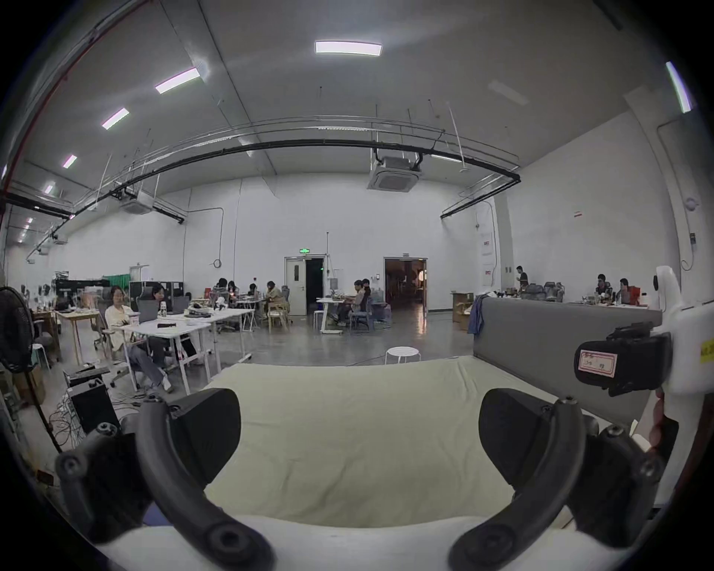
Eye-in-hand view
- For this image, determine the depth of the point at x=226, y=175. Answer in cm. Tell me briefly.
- It's 639 centimeters away.
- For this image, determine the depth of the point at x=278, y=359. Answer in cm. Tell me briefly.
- It's 294 centimeters away.
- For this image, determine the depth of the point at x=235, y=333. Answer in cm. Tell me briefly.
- It's 435 centimeters away.
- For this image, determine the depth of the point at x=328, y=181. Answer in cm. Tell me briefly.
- It's 722 centimeters away.
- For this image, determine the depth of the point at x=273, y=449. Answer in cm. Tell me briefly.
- It's 60 centimeters away.
